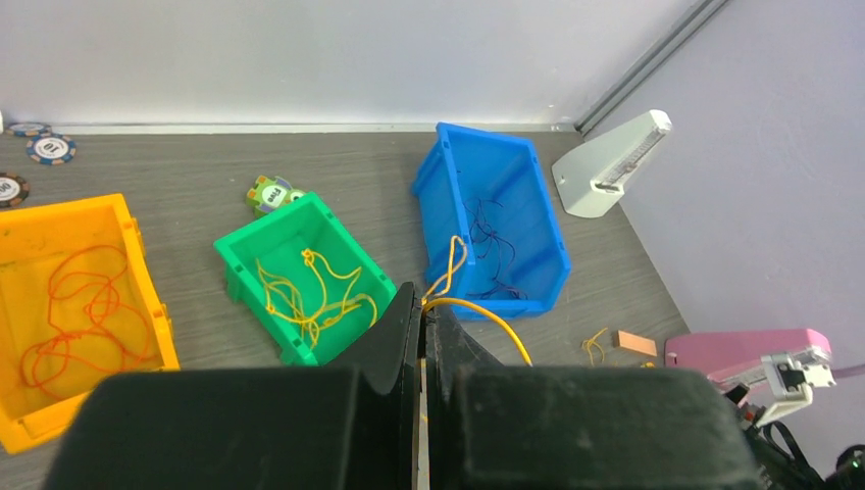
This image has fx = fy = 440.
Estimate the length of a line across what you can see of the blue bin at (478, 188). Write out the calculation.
Physical span ≈ 17.4 cm
Edge pixels: (423, 229), (552, 209)
Span in the image = √((552 - 423)² + (229 - 209)²) = 131 px
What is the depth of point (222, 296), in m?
0.47
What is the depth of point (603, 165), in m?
0.71
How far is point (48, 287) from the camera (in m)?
0.40
